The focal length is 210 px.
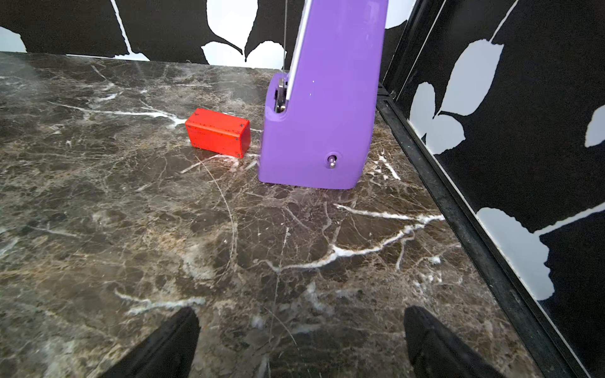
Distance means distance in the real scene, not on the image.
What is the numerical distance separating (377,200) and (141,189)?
0.231 metres

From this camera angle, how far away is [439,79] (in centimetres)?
34.9

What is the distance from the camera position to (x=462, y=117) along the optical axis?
313mm

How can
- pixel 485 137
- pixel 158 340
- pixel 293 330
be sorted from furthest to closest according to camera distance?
pixel 485 137 > pixel 293 330 > pixel 158 340

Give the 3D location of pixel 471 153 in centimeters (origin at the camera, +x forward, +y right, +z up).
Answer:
(30.1, 24.4, 5.4)

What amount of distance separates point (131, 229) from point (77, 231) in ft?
0.124

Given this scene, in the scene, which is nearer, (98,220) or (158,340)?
(158,340)

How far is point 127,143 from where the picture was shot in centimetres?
22.6

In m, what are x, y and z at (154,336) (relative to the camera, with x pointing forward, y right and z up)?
(0.073, -0.050, -0.046)

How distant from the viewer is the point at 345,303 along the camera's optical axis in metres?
0.161

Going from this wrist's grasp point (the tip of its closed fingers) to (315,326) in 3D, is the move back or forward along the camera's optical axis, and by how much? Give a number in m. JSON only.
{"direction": "forward", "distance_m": 0.055}

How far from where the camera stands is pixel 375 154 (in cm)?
26.9

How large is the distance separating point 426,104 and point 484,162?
143 mm

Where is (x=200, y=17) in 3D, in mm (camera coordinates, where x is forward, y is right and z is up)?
(328, -153, 255)

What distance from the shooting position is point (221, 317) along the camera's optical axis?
145mm

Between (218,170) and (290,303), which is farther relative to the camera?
(218,170)

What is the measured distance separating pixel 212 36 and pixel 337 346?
1.401ft

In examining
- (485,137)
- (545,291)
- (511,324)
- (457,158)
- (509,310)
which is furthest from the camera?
(457,158)

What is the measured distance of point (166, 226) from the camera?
0.178 metres

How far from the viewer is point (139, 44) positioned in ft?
1.110

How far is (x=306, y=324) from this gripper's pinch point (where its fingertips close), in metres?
0.065

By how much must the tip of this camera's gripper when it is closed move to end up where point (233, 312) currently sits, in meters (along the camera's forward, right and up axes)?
(0.053, -0.046, -0.026)

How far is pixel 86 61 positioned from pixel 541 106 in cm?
58.1

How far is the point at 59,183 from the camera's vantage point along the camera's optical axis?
0.188 m

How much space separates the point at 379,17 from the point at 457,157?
0.275 metres

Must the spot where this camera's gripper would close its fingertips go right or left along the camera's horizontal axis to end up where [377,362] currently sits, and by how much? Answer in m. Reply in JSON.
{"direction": "right", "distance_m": 0.051}

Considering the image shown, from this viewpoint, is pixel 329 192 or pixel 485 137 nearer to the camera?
pixel 329 192
